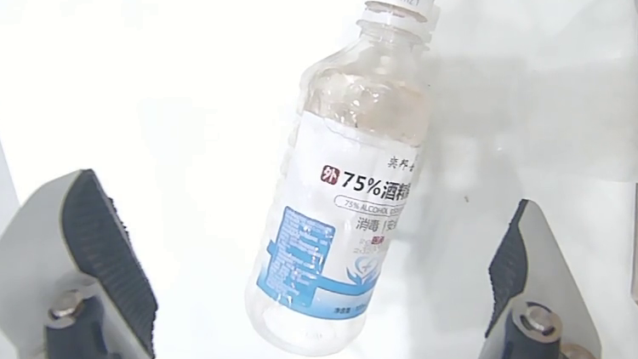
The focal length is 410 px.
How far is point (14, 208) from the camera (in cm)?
103.8
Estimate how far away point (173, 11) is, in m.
0.228
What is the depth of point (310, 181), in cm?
17.6
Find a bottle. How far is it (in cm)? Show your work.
Position in the image: (350, 162)
Opposite edges: (288, 150), (412, 183)
Size in the image = sqrt((412 - 288)**2 + (183 - 150)**2) = 128 px
Real size ~ 5.7 cm
Distance = focal length * real size / size in the image = 410 * 5.7 / 128 = 18.3 cm
